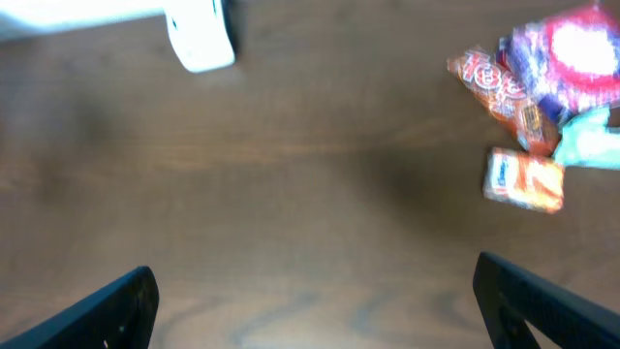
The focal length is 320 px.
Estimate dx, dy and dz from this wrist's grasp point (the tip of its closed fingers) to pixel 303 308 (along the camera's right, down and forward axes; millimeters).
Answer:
(-4, 120, 263)

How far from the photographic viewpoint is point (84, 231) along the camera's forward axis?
44.4 centimetres

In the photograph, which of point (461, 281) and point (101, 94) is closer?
point (461, 281)

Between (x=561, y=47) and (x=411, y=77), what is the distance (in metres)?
0.176

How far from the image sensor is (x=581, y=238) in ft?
1.116

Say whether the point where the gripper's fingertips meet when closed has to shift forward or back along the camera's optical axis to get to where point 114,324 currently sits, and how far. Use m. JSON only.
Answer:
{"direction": "back", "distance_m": 0.019}

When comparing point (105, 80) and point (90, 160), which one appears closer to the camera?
point (90, 160)

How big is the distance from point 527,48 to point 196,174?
1.522 feet

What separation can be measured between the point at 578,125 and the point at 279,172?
354 mm

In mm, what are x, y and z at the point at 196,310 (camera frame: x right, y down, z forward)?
(-134, 166, 376)

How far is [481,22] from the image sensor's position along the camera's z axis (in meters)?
0.479

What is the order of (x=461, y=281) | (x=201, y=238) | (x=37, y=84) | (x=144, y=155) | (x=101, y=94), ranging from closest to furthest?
1. (x=461, y=281)
2. (x=201, y=238)
3. (x=144, y=155)
4. (x=101, y=94)
5. (x=37, y=84)

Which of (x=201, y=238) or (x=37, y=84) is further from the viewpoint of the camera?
(x=37, y=84)

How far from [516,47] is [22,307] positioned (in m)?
0.724

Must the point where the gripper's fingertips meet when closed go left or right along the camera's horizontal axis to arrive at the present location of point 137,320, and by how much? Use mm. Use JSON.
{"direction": "left", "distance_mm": 46}

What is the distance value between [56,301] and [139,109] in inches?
11.83

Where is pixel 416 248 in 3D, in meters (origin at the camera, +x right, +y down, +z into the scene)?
(0.127, 0.088, 0.364)

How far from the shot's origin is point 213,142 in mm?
470

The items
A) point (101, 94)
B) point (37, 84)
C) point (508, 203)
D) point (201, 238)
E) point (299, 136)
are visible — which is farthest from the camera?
point (37, 84)

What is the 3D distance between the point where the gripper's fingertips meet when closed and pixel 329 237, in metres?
0.295

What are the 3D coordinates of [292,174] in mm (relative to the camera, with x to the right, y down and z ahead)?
(-20, 3, 428)

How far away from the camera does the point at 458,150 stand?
1.322ft

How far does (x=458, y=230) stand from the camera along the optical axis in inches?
14.35

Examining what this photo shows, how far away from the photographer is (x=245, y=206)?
420 mm

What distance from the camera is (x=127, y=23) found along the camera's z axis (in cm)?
61.5

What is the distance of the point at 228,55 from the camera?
507 millimetres

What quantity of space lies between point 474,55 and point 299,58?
10.01 inches
